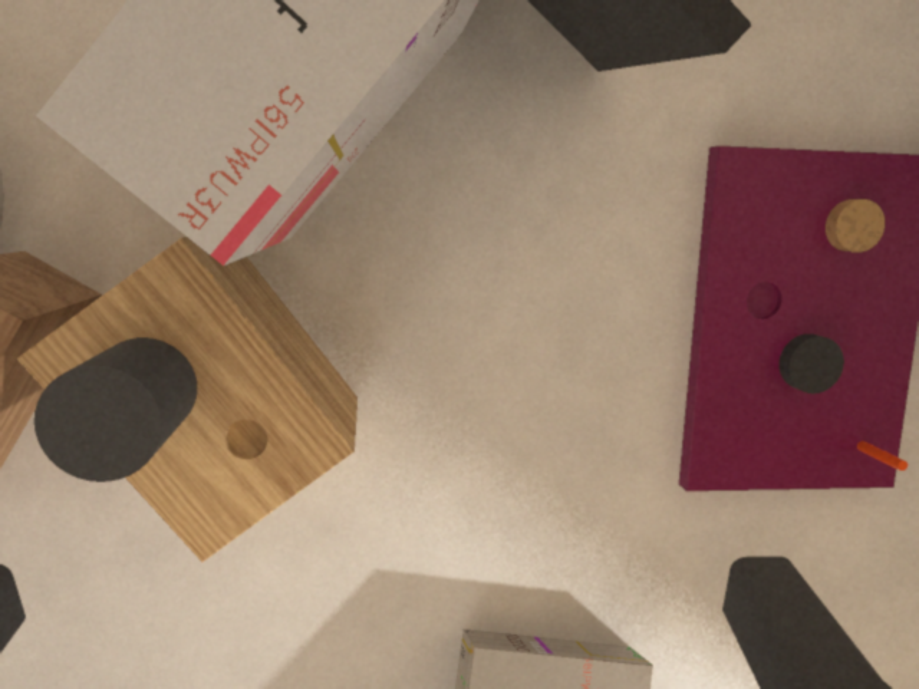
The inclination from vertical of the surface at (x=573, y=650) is 15 degrees.
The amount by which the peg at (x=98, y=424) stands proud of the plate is 38 millimetres.
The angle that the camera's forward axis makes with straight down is 13 degrees.
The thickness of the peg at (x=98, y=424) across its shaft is 29 millimetres.
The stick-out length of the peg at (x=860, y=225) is 7 millimetres.
